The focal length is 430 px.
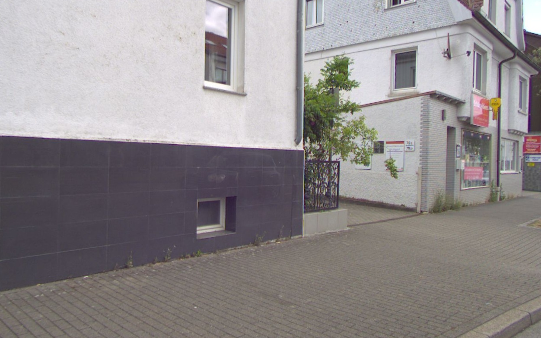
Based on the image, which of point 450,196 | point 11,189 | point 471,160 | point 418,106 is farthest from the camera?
point 471,160

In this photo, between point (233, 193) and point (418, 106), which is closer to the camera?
point (233, 193)

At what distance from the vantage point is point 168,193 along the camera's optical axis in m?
5.53

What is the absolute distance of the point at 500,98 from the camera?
17.2m

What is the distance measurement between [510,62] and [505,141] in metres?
3.39

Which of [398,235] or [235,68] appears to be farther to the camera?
[398,235]

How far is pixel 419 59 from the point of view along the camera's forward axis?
16.0 metres

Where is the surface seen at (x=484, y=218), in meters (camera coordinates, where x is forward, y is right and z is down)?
(12.67, 5.74, 1.28)

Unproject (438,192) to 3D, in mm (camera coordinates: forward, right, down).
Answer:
(13781, 4972, 667)

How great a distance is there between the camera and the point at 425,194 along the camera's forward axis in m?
13.3

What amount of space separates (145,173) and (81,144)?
3.09 feet

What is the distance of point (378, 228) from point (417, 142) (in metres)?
4.85

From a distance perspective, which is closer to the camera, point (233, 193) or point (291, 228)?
point (233, 193)

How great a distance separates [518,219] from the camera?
42.1ft

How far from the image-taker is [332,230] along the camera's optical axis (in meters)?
8.91

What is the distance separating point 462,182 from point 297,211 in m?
9.84

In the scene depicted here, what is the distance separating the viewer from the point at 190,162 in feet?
19.1

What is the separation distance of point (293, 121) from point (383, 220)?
4477mm

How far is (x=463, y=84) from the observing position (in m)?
15.2

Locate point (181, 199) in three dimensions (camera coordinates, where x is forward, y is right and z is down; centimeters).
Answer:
(571, -121, 40)

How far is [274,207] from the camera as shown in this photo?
7.34 m

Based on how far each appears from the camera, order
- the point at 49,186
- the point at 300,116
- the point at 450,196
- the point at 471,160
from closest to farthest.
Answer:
the point at 49,186 < the point at 300,116 < the point at 450,196 < the point at 471,160

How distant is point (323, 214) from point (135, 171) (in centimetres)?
459
